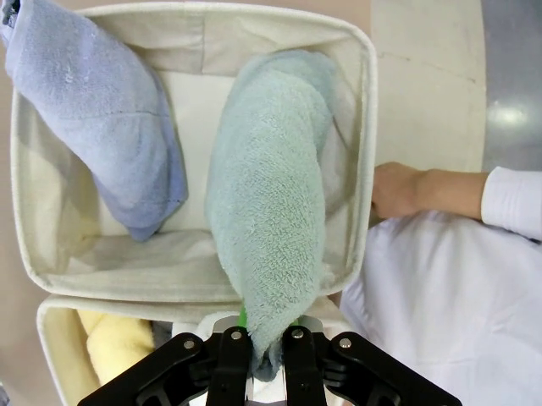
How far from the camera would you say the spot at pixel x=38, y=96 is?
(A) 139 millimetres
(B) 275 millimetres
(C) 36 millimetres
(D) 71 millimetres
-> (A) 139 millimetres
Can you tell me whether the spot at pixel x=67, y=28 or the spot at pixel x=505, y=301 is closer to the camera?
(A) the spot at pixel x=505, y=301
(B) the spot at pixel x=67, y=28
-> (B) the spot at pixel x=67, y=28
Depth estimate for the spot at pixel x=68, y=30, please.
(A) 139 millimetres
(B) 764 millimetres
(C) 246 millimetres
(D) 433 millimetres
-> (A) 139 millimetres
distance camera the spot at pixel x=311, y=240
(A) 122 millimetres
(B) 197 millimetres
(C) 320 millimetres
(D) 519 millimetres
-> (A) 122 millimetres
The spot at pixel x=511, y=300 is how far from the camera?
(A) 62 millimetres
(B) 117 millimetres
(C) 220 millimetres
(D) 414 millimetres
-> (C) 220 millimetres
